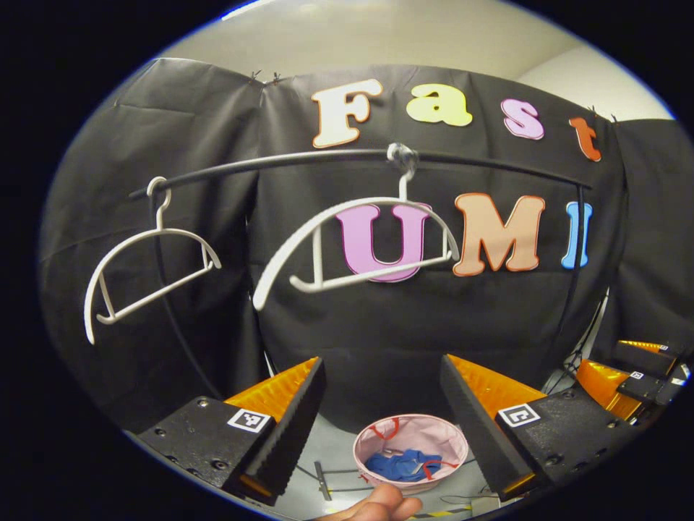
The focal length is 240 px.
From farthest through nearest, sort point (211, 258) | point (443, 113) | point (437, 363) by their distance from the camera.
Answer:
1. point (437, 363)
2. point (443, 113)
3. point (211, 258)

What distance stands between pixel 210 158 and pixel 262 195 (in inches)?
9.70

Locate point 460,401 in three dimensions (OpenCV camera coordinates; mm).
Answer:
(56, 84, 88)

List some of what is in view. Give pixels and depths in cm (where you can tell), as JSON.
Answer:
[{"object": "black rail", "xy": [278, 163], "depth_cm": 25.9}, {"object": "pink laundry hamper", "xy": [442, 438]}]

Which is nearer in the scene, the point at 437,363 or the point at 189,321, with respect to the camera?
the point at 189,321

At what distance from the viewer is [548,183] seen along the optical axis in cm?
54.7

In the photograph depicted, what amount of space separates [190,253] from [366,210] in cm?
55.2

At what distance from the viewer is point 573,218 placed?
0.514 m

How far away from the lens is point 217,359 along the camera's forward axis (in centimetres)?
63.9

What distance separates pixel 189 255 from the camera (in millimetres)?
525

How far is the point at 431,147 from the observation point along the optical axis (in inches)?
24.21

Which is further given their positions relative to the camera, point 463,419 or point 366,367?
point 366,367

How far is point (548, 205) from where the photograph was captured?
1.840 ft

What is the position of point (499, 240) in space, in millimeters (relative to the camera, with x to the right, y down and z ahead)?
(485, -77, 624)

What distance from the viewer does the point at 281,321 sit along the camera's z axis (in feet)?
2.694

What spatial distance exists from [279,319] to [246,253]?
298mm

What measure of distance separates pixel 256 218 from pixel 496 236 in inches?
31.77

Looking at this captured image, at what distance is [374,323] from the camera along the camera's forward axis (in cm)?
77.0
